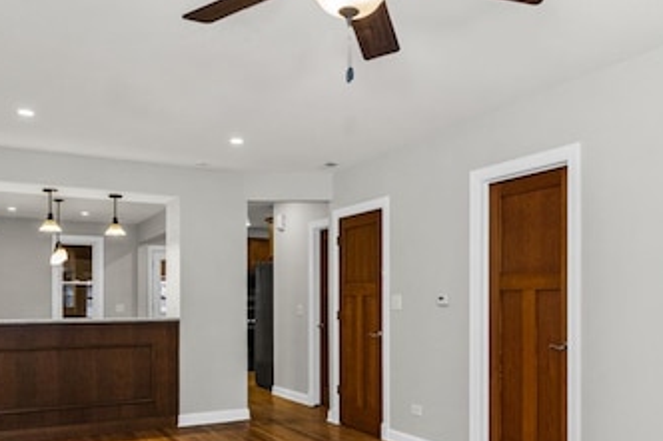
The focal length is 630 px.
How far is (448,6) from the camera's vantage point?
293 centimetres

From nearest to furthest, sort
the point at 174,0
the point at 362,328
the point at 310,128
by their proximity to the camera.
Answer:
1. the point at 174,0
2. the point at 310,128
3. the point at 362,328

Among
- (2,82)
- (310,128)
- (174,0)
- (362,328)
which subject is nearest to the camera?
(174,0)

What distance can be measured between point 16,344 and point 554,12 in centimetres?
502

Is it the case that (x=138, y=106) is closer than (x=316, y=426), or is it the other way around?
(x=138, y=106)

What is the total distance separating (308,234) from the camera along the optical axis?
24.0 feet

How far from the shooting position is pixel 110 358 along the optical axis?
589 cm

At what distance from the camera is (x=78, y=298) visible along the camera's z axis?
33.0 ft

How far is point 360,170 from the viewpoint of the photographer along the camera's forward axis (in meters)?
5.98

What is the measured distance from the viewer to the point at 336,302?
6232 millimetres

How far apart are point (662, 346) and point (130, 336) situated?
4623mm

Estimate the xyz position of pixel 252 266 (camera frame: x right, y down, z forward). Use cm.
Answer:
(-136, 83, 1093)

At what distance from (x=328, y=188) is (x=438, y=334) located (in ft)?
7.18

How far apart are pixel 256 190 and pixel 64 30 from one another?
11.1ft

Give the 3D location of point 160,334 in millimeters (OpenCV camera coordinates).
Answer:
(-1657, 1126, 6089)

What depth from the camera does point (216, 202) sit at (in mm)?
6469

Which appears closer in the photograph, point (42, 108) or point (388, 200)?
point (42, 108)

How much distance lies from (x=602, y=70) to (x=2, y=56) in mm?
3338

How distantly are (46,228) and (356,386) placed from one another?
4.21 m

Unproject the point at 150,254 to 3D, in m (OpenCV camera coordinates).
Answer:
(-2.93, 0.59, 10.33)

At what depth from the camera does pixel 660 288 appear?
3.24 m

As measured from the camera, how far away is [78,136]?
5246mm

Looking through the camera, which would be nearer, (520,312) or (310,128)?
(520,312)
